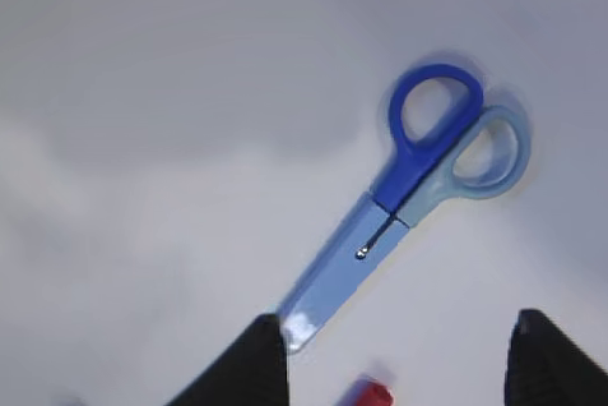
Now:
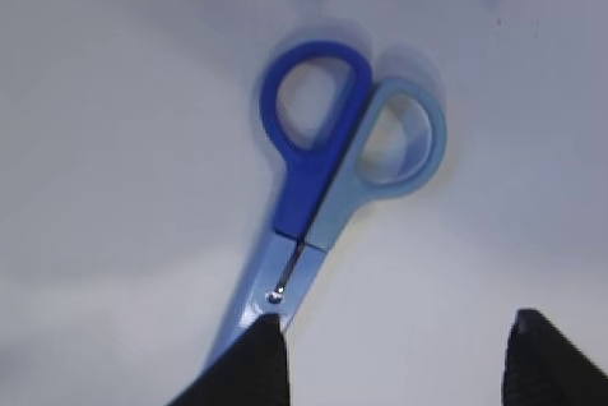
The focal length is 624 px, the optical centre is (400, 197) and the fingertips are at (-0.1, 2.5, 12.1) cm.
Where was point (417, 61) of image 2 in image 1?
[519, 99]
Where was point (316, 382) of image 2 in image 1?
[371, 332]
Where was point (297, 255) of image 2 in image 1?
[387, 225]
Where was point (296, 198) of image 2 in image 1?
[398, 180]
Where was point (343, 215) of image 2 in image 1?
[431, 203]
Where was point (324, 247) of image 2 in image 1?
[409, 224]
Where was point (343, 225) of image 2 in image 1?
[429, 211]
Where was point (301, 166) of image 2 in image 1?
[408, 156]
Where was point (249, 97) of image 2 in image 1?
[381, 95]
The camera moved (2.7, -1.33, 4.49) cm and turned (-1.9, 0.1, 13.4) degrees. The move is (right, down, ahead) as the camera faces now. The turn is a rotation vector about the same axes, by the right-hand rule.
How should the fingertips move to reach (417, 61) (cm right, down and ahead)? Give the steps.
In image 1: (519, 99)
Lens distortion: small
Corrected for the turn = (519, 99) rotated by (1.9, -0.1, -13.4) degrees = (490, 53)
Shift in x = 490 - 417 = 73 px
Pixels from centre = 490 - 400 = 90 px
Depth = (focal length × move right - pixels from centre × move ahead) / shift = (624 × 2.7 - 90 × 4.49) / 73 = (1684.8 - 404.1) / 73 = 1280.7 / 73 = 17.5 cm
Right of the camera = (x - centre x) × depth / focal length = (417 - 400) × 17.5 / 624 = 0.5 cm
Down from the camera = (y - centre y) × depth / focal length = (61 - 197) × 17.5 / 624 = -3.8 cm
From the fingertips = (right, down, depth) - fingertips = (0.5, -3.8, 17.5) - (-0.1, 2.5, 12.1) = (0.6, -6.3, 5.4) cm
Would closing now pinch that exact spot? no
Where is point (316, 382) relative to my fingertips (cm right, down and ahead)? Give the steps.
In image 1: (371, 332)
Lens distortion: small
Corrected for the turn = (371, 332) rotated by (1.9, -0.1, -13.4) degrees = (400, 314)
Shift in x = 400 - 316 = 84 px
Pixels from centre = 400 - 400 = 0 px
Depth = (focal length × move right - pixels from centre × move ahead) / shift = (624 × 2.7 - 0 × 4.49) / 84 = (1684.8 - 0) / 84 = 1684.8 / 84 = 20.1 cm
Right of the camera = (x - centre x) × depth / focal length = (316 - 400) × 20.1 / 624 = -2.7 cm
Down from the camera = (y - centre y) × depth / focal length = (382 - 197) × 20.1 / 624 = 6.0 cm
From the fingertips = (right, down, depth) - fingertips = (-2.7, 6.0, 20.1) - (-0.1, 2.5, 12.1) = (-2.6, 3.5, 8.0) cm
Would closing now pinch that exact spot? no
